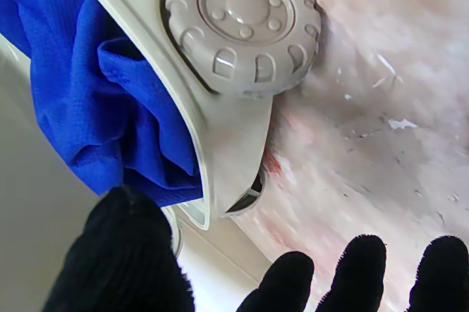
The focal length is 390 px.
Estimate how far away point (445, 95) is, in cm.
13.7
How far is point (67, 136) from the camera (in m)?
0.176
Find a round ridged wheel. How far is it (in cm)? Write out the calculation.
Location: (245, 23)
Opposite edges: (168, 23), (321, 27)
Size in the image = sqrt((321 - 168)**2 + (27 - 23)**2) = 153 px
Real size ~ 5.6 cm
Distance = focal length * real size / size in the image = 390 * 5.6 / 153 = 14.3 cm
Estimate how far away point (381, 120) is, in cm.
17.0
